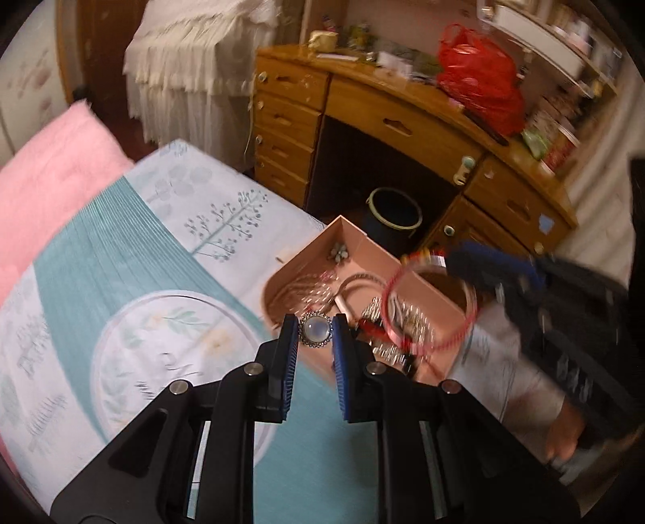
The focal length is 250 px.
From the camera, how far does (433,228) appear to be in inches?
30.91

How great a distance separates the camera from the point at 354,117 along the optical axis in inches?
26.56

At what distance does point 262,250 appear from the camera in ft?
0.916

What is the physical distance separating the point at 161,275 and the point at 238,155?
103.9 cm

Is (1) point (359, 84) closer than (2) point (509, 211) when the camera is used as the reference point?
No

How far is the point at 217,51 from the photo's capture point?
66.2cm

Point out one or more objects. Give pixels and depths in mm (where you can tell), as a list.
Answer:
- round brooch (316, 330)
- bed cover (169, 258): 253 mm
- big red ring bangle (429, 306)
- pink box (363, 242): 255 mm

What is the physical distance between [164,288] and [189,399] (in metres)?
0.216

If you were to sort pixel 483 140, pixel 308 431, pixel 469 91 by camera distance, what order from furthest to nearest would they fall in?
pixel 469 91, pixel 483 140, pixel 308 431

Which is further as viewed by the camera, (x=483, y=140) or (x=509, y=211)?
(x=509, y=211)

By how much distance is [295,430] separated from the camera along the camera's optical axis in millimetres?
178

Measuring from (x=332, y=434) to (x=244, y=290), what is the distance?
0.168 metres

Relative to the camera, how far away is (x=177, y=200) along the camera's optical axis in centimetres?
30.2

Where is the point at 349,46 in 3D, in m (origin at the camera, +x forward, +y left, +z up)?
(0.872, -0.156, 0.986)

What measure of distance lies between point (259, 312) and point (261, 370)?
166 millimetres

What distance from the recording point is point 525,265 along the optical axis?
9.5 cm

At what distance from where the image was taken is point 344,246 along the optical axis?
0.278 m

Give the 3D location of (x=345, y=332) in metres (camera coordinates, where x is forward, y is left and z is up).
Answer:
(0.104, -0.012, -0.034)
